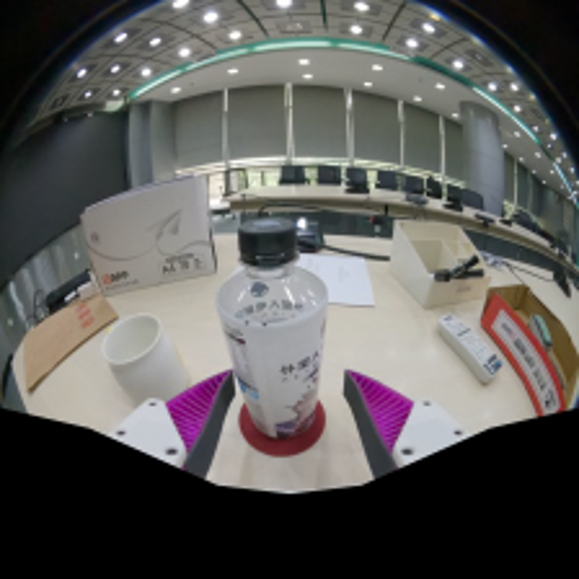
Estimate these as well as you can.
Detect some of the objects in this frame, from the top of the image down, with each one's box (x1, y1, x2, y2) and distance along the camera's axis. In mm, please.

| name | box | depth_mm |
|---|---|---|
| black office chair | [318, 165, 341, 186] | 4131 |
| black office chair | [279, 165, 310, 186] | 4198 |
| black office chair | [346, 168, 370, 194] | 4378 |
| black office chair | [375, 171, 398, 191] | 4063 |
| white cardboard box | [80, 176, 217, 295] | 394 |
| black office chair | [403, 176, 424, 194] | 4079 |
| black office chair | [426, 176, 442, 199] | 4319 |
| plastic bottle | [217, 217, 328, 439] | 111 |
| beige open box | [390, 220, 491, 308] | 420 |
| white paper sheet | [297, 253, 375, 308] | 456 |
| white cup | [101, 313, 191, 403] | 229 |
| white power strip | [109, 398, 186, 468] | 67 |
| red round coaster | [238, 401, 326, 458] | 176 |

